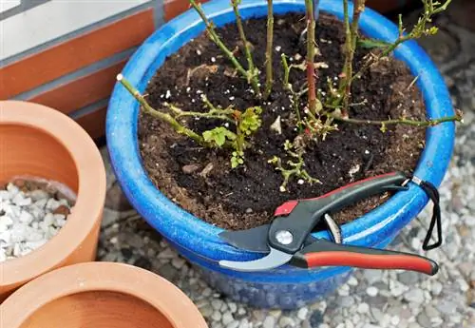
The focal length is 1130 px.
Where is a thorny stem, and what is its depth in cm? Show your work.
Pixel: (401, 121)
Edge pixels: (327, 114), (462, 120)
Span in the image = √((462 - 327)² + (120 - 114)²) = 135 px
Real span ≈ 12.8 cm
Depth = focal length · real span / span in the image = 1130 · 12.8 / 135 = 107.1 cm
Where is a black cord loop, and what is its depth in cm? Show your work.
Pixel: (435, 213)
Edge pixels: (427, 182), (435, 247)
Span in the image = √((435 - 427)² + (247 - 182)²) = 65 px
Real span ≈ 6.5 cm
Depth = focal length · real span / span in the image = 1130 · 6.5 / 65 = 113.0 cm
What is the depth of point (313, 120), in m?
1.15
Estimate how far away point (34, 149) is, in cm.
123.6
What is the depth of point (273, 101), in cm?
121.3
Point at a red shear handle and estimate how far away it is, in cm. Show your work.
Pixel: (361, 259)
Edge pixels: (294, 255), (437, 266)
Span in the image = √((437 - 294)² + (266 - 255)²) = 143 px
Real span ≈ 13.1 cm
Depth = focal length · real span / span in the image = 1130 · 13.1 / 143 = 103.5 cm
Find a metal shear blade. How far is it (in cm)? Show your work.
Pixel: (259, 262)
Edge pixels: (220, 265), (293, 256)
Span in the image = √((293 - 220)² + (265 - 256)²) = 74 px
Real span ≈ 6.8 cm
Depth = focal length · real span / span in the image = 1130 · 6.8 / 74 = 103.8 cm
